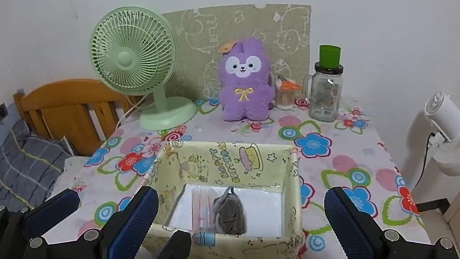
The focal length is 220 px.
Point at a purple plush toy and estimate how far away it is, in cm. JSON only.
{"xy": [244, 84], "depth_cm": 53.0}
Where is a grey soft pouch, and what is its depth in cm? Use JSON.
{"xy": [230, 214], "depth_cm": 25.9}
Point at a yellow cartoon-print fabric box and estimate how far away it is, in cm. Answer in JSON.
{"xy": [264, 162], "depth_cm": 31.7}
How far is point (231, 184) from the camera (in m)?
0.346
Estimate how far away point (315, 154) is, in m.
0.432
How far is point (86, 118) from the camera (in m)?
0.771
